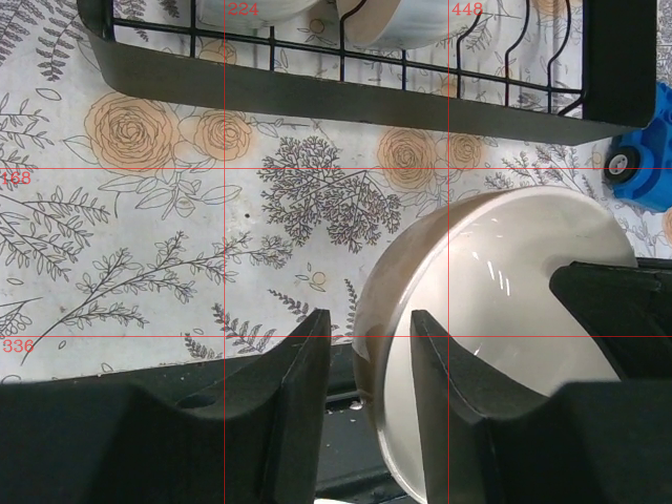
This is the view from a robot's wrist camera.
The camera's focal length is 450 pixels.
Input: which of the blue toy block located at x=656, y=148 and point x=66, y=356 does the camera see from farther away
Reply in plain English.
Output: I think the blue toy block located at x=656, y=148.
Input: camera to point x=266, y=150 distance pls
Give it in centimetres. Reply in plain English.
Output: I'd estimate 24.4 cm.
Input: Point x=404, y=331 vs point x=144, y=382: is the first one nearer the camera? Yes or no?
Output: yes
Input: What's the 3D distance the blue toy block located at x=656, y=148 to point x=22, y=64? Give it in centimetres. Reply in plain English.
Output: 37.5 cm
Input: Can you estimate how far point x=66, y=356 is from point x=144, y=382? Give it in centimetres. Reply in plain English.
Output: About 3.5 cm apart.
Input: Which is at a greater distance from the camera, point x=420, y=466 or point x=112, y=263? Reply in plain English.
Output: It's point x=112, y=263.
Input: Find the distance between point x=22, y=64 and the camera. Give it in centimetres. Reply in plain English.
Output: Maybe 21.0 cm.
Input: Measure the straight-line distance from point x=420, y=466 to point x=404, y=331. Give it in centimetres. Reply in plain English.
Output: I get 4.5 cm.
